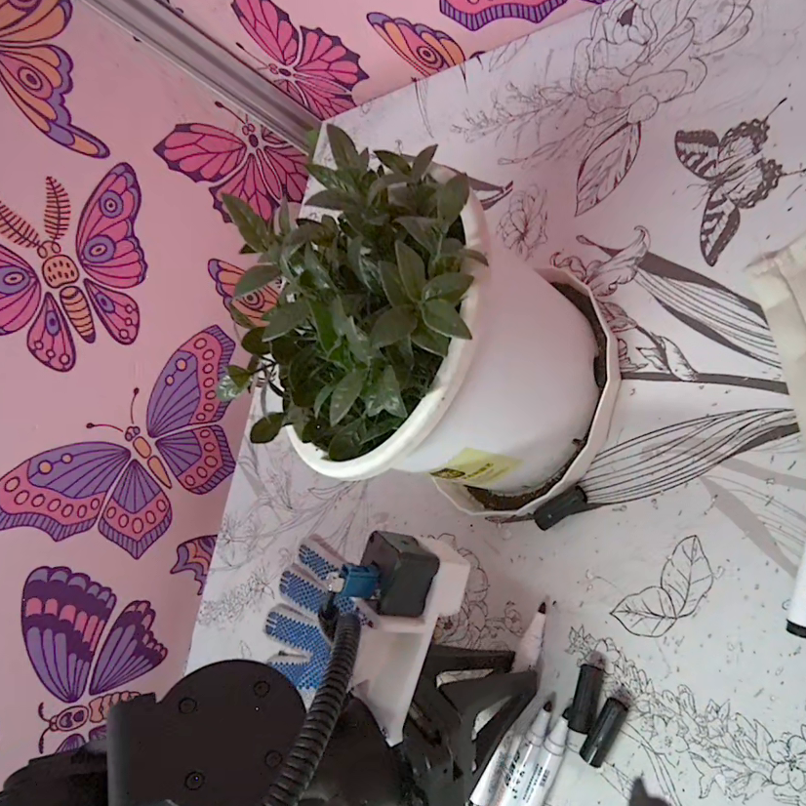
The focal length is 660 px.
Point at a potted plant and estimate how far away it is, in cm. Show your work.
Pixel: (390, 379)
Edge pixels: (397, 468), (423, 150)
Apparent size = sqrt((423 - 397)**2 + (468 - 150)**2) = 319 px
Real size ~ 15.2 cm
Distance = focal length * real size / apparent size = 660 * 15.2 / 319 = 31.4 cm
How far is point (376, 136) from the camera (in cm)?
67.9
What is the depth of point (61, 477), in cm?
68.7
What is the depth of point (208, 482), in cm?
79.4
